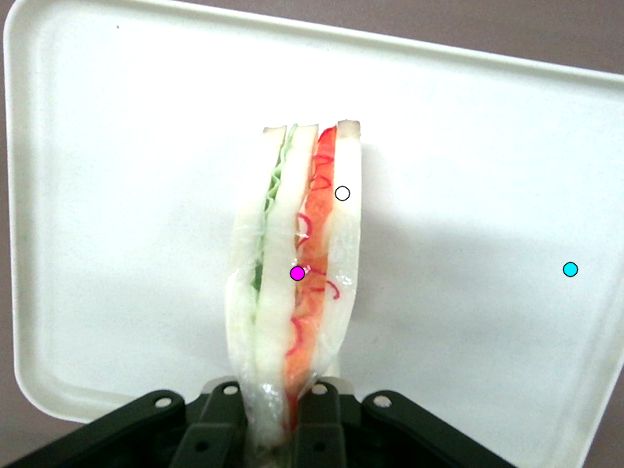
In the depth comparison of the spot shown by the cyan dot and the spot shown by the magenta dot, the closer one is the spot shown by the magenta dot.
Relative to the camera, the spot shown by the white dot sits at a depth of 15.2 cm.
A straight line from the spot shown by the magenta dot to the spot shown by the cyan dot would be 18.1 cm long.
